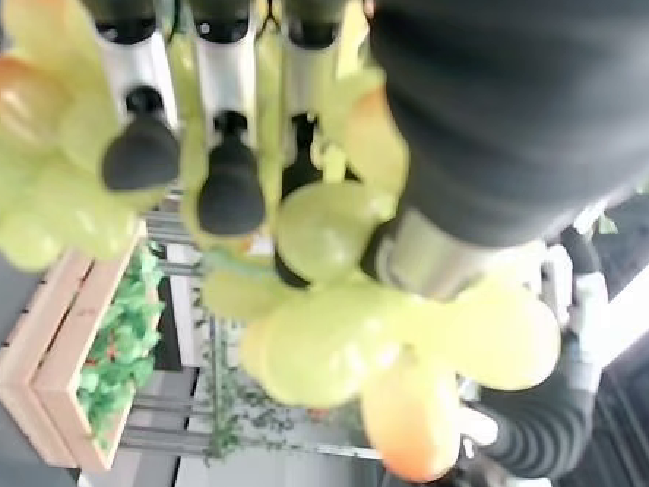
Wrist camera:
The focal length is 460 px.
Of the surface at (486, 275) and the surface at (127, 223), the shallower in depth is the surface at (486, 275).
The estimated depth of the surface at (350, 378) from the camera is 11.9 cm.
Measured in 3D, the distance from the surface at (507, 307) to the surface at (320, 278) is 5.3 cm.
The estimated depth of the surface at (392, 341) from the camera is 12.6 cm.
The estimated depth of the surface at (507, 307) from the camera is 13.2 cm.
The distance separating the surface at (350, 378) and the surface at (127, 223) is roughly 8.0 cm.
